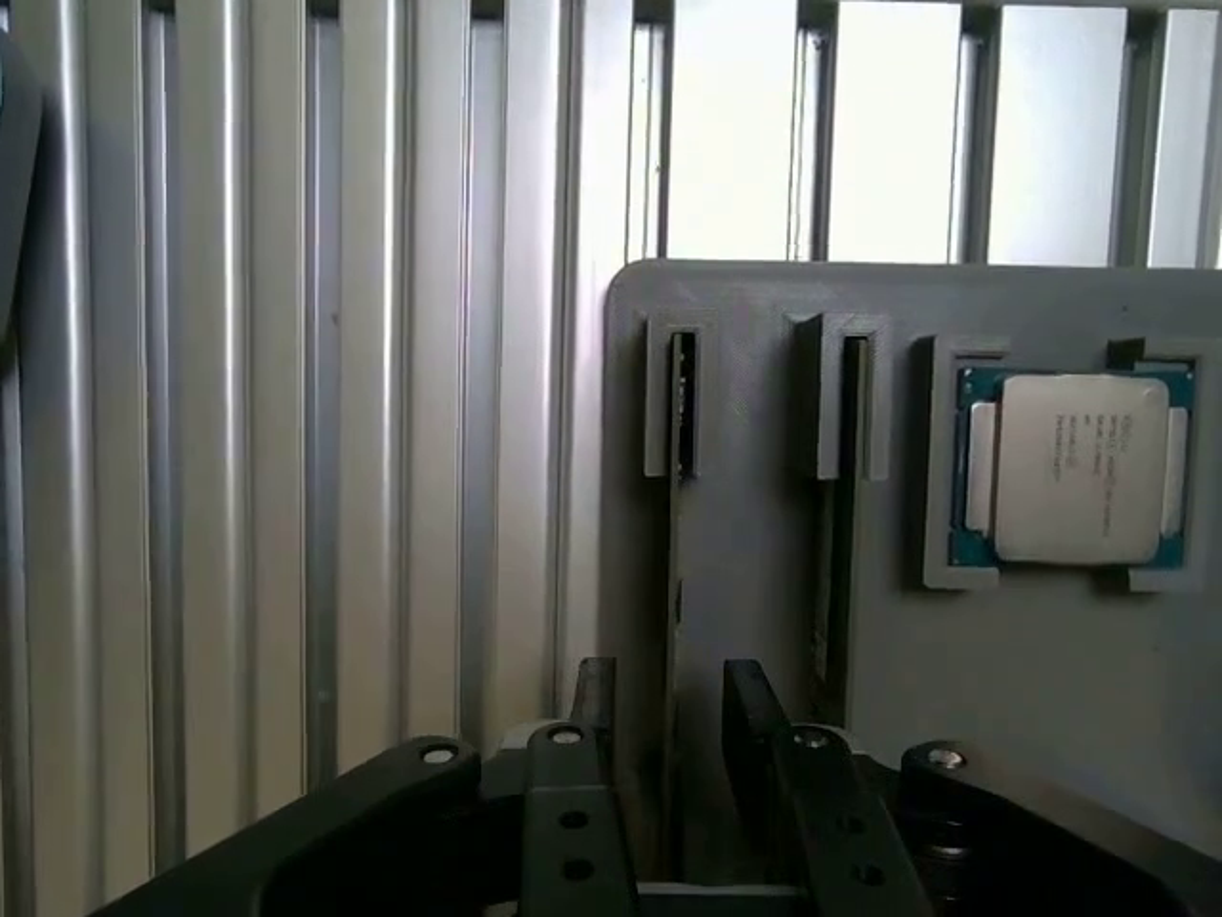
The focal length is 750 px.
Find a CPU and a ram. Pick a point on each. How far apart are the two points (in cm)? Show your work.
CPU: at (1070, 470), depth ~ 16.6 cm
Ram: at (674, 575), depth ~ 16.6 cm
Difference across the image ~ 9.1 cm
Depth difference = 16.6 - 16.6 = 0.0 cm
Total distance = sqrt(difference across the image**2 + depth difference**2) = sqrt(9.1**2 + 0.0**2) = 9.1 cm
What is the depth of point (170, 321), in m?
0.19
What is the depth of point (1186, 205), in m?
0.18
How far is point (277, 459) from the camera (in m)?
0.19
